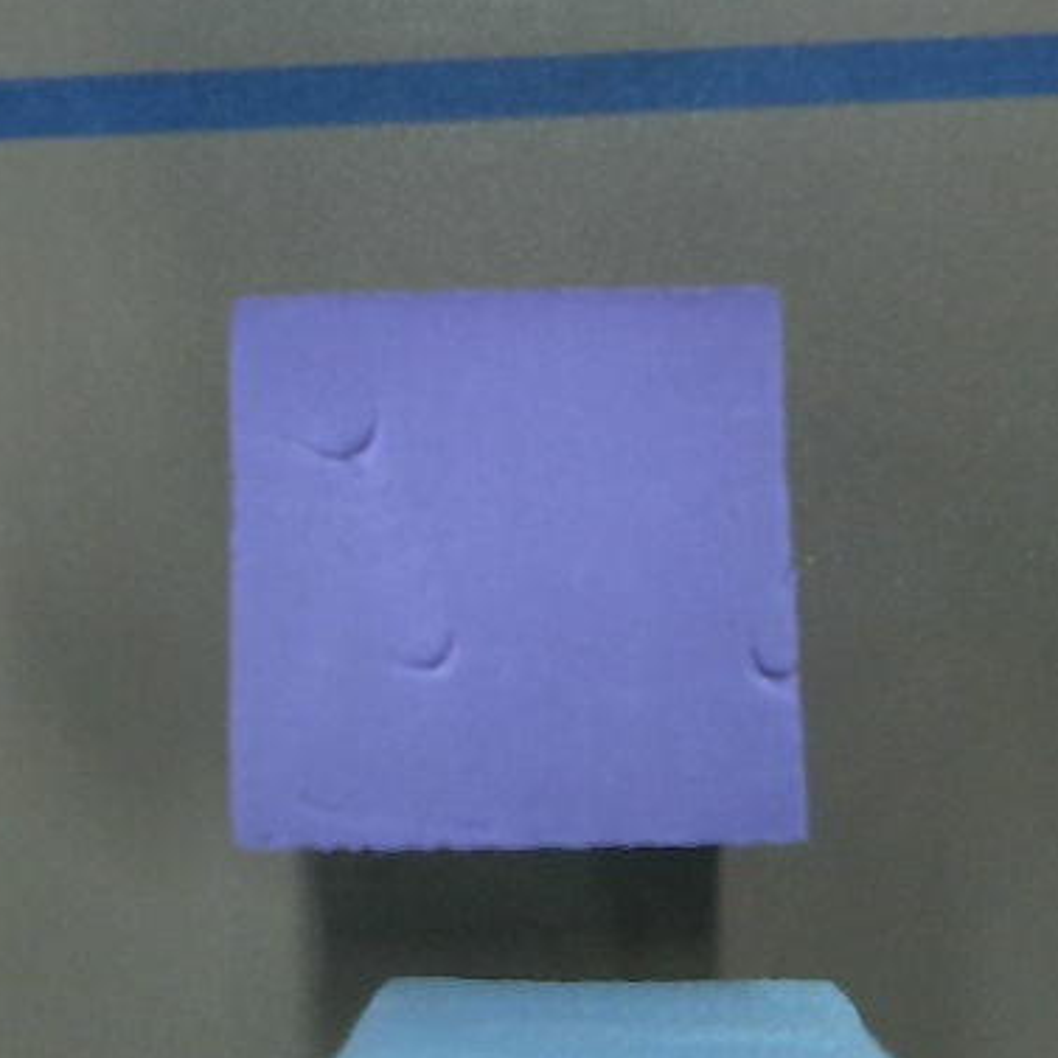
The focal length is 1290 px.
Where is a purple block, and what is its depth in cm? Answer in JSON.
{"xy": [514, 565], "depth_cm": 14.1}
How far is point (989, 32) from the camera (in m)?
0.205
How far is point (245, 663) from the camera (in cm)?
14.1
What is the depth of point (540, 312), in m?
0.143
